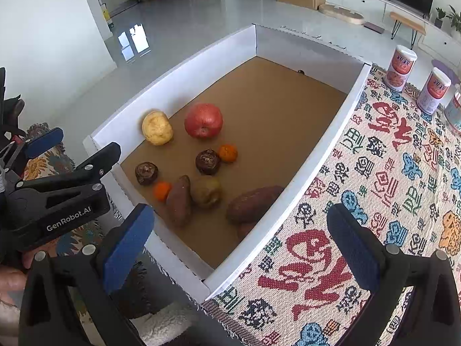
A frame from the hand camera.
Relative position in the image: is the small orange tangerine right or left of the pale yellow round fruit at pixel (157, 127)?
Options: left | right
right
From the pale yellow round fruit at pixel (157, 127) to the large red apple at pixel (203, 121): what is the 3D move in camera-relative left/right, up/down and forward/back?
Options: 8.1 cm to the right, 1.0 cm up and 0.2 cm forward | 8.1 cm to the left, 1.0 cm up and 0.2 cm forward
8.1 cm to the right, 1.0 cm up and 0.2 cm forward
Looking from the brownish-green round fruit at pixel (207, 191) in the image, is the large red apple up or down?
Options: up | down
up
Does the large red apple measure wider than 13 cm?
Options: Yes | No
No
